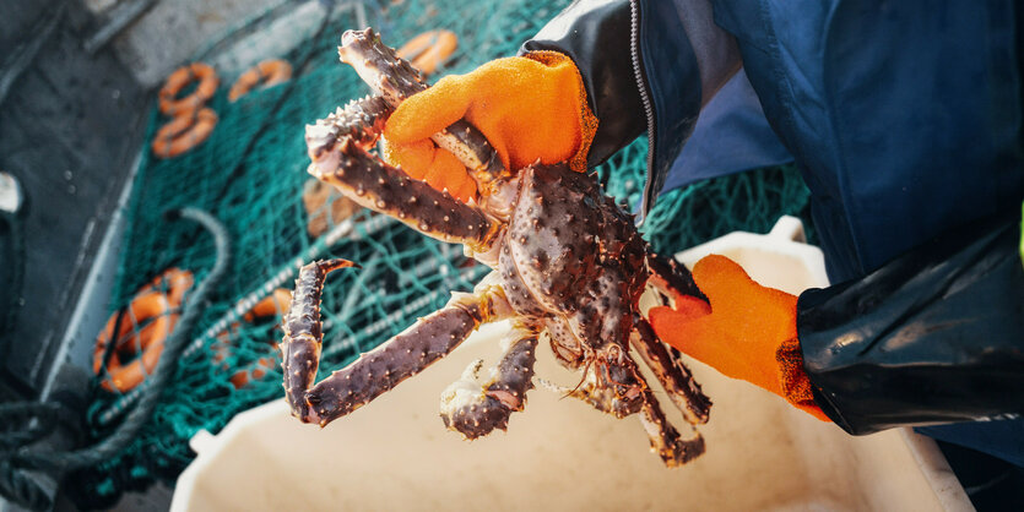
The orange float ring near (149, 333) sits 95 centimeters from the camera.
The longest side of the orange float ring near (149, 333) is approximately 19 centimeters.
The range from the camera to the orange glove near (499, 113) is 47 centimeters.
